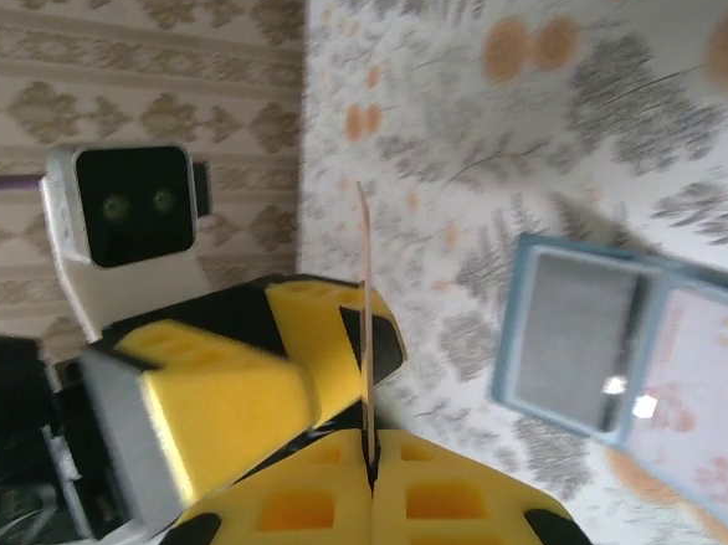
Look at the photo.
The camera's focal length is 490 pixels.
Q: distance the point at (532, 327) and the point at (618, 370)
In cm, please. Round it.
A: approx. 5 cm
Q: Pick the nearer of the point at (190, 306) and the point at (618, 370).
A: the point at (190, 306)
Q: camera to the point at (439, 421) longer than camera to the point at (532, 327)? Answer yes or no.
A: yes
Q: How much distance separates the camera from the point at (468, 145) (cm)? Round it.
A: approx. 34 cm
